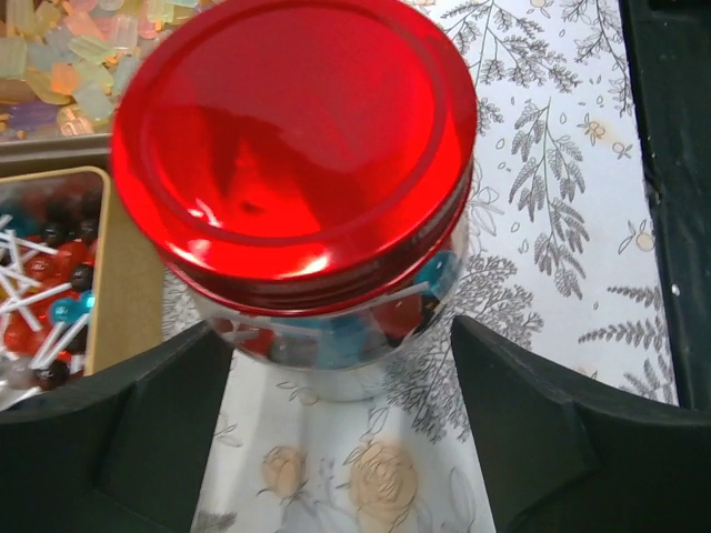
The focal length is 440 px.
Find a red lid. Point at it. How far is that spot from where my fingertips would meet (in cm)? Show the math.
Where the fingertips would meet: at (342, 323), depth ≈ 14.9 cm
Red lid: at (292, 144), depth ≈ 7.2 cm
Forward = object depth − fingertip depth = 7.2 − 14.9 = -7.7 cm
Right of the fingertips ≈ -0.8 cm
Down from the fingertips ≈ -3.9 cm
Total distance = √(forward² + right² + down²) = √((-7.7)² + (-0.8)² + (-3.9)²) = 8.7 cm
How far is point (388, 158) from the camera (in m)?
0.069
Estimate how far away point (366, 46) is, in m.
0.077
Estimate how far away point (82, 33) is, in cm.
26.1
